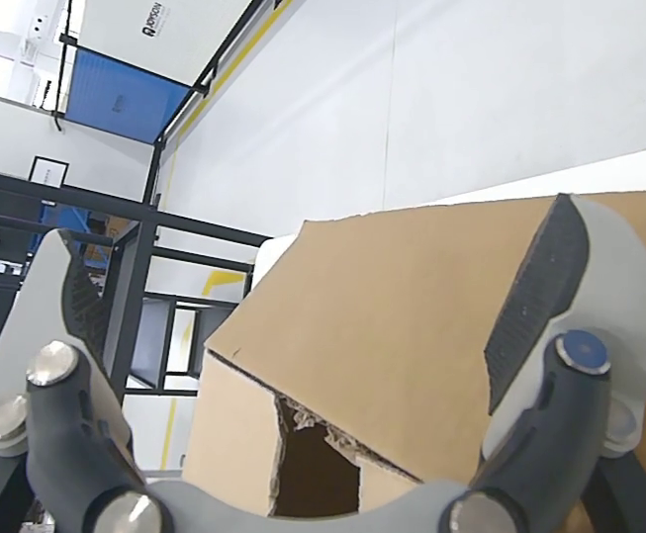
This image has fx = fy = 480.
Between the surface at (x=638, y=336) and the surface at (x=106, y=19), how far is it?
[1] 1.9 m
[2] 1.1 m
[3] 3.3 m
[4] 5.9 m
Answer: [3] 3.3 m
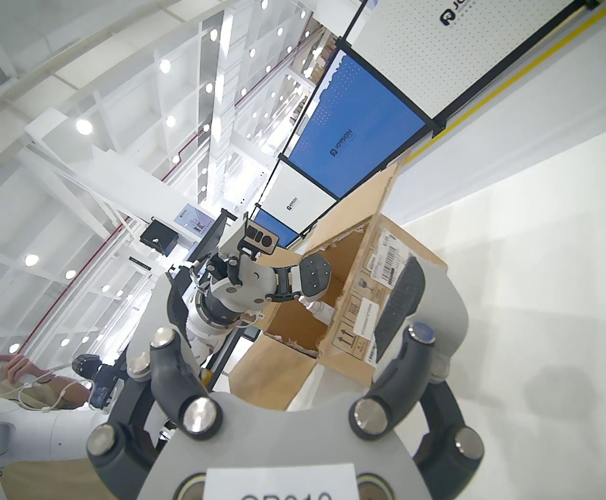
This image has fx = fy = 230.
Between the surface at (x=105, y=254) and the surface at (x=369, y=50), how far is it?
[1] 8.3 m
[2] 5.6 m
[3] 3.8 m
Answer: [2] 5.6 m
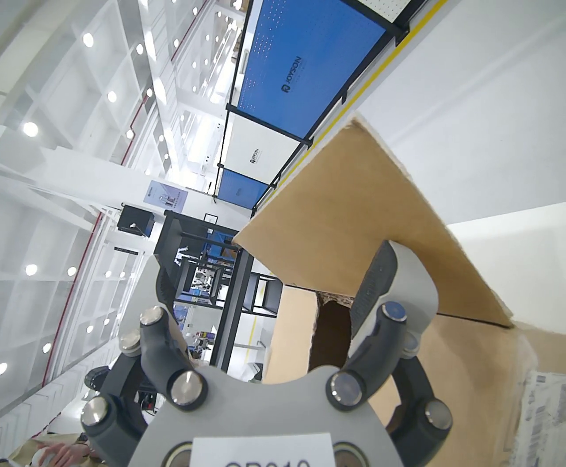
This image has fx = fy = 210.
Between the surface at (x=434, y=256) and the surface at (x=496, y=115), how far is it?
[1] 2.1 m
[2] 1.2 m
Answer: [2] 1.2 m
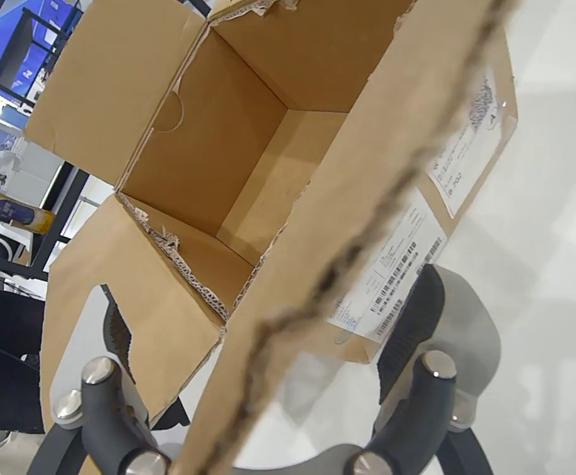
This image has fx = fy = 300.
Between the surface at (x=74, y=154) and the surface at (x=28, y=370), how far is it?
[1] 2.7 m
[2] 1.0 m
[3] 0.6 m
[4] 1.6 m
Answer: [3] 0.6 m
